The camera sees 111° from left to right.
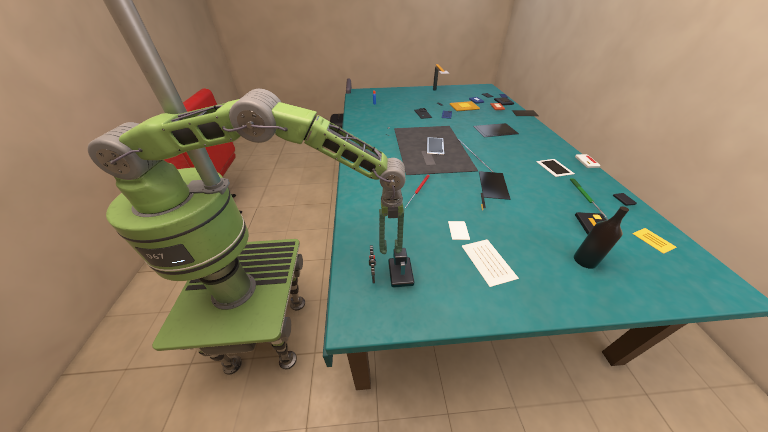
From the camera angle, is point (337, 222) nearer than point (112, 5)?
No

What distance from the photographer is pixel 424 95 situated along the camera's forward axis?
268.3 cm

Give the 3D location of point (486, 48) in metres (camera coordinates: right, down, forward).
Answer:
(1.420, -2.321, 3.730)

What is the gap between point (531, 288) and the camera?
1.02 meters

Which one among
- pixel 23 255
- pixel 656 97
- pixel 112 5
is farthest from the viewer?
pixel 656 97

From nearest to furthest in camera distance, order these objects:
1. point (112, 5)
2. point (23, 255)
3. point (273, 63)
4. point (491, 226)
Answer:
point (112, 5) → point (491, 226) → point (23, 255) → point (273, 63)

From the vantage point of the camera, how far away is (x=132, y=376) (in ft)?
4.89

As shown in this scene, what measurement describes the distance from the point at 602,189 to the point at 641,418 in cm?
115.5

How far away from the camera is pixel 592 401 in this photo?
137.9 cm

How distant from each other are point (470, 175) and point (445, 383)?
116.6cm

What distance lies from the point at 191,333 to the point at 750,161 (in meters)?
2.84

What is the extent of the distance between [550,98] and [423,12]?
1.92 metres

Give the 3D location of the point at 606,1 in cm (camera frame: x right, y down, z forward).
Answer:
(177.7, -171.3, 215.0)

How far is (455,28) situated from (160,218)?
402.8 centimetres

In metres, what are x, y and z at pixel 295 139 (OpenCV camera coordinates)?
(-0.227, -0.197, 0.692)

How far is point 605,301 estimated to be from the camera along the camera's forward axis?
97.5 centimetres

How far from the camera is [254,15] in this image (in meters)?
3.29

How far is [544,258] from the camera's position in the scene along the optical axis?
1.13 m

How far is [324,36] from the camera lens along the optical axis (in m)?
3.49

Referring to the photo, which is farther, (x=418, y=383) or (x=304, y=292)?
(x=304, y=292)

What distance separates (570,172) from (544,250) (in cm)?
73.4

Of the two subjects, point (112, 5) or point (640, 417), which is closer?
point (112, 5)

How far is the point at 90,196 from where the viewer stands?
5.641ft
